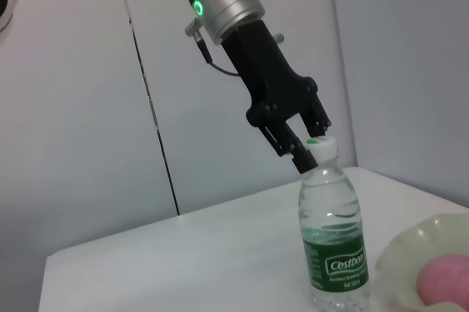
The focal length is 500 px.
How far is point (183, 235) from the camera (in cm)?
81.9
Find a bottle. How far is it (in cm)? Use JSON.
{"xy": [334, 239], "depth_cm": 48.1}
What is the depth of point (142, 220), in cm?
92.6
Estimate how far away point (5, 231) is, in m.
0.87
